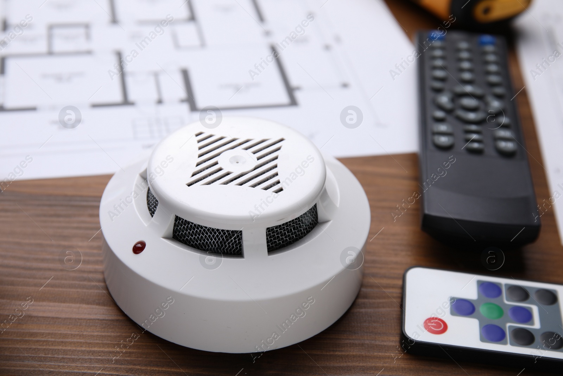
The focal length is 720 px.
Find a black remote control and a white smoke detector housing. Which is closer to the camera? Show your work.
Black remote control: pixel (471, 144), depth ≈ 36.2 cm
White smoke detector housing: pixel (235, 238), depth ≈ 26.9 cm
Compare the depths: 26.9 < 36.2
Answer: white smoke detector housing
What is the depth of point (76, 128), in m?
0.38
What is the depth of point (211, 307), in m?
0.26
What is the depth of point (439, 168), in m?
0.35
